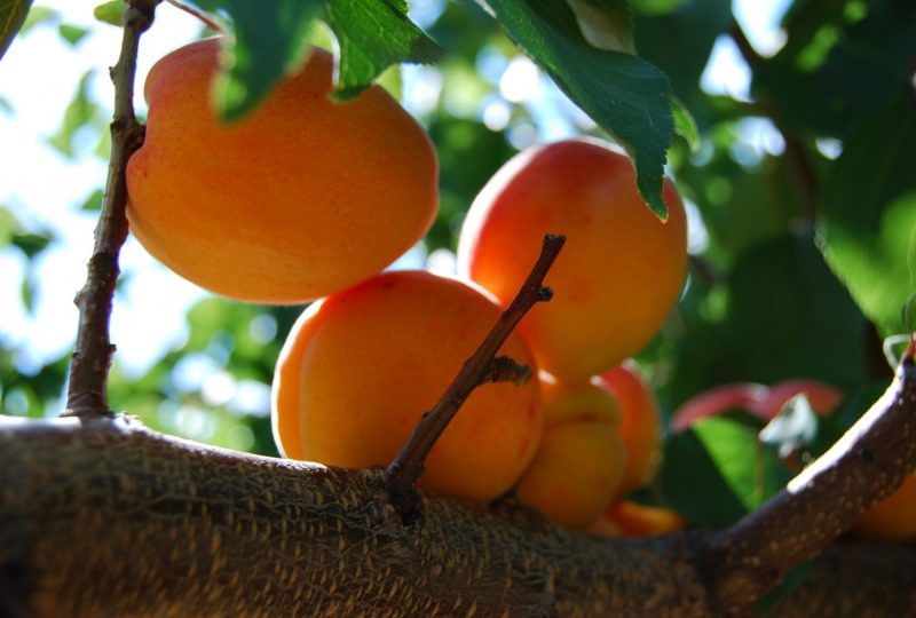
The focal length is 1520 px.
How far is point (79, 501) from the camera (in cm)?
19.4
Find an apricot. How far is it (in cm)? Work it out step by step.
Position in the image: (276, 183)
Opposite edges: (127, 167), (436, 201)
Size in pixels = √((436 − 127)² + (201 − 167)²) = 311 px
True size ≈ 5.0 cm
Distance = focal length × true size / size in pixels = 1520 × 5.0 / 311 = 24.4 cm
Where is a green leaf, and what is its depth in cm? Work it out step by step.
Position in the image: (742, 460)
Opposite edges: (705, 419), (773, 493)
Size in pixels = √((773 − 705)² + (493 − 419)²) = 100 px
True size ≈ 2.0 cm
Distance = focal length × true size / size in pixels = 1520 × 2.0 / 100 = 30.4 cm
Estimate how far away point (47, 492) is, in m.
0.192
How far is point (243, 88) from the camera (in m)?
0.181
